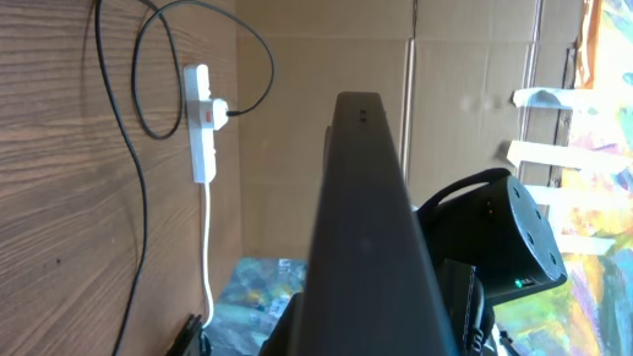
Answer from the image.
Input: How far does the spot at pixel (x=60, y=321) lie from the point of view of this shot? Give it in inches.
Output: Approx. 14.7 inches
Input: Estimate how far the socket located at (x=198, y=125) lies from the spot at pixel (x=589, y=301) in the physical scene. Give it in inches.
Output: Approx. 46.7 inches
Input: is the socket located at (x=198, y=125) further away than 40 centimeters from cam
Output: Yes
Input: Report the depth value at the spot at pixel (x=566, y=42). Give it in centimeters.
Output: Approx. 95.8 centimeters
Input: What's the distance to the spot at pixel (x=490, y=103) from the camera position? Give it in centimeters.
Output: Approx. 100.0 centimeters
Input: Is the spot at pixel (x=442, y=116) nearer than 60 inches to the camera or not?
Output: Yes
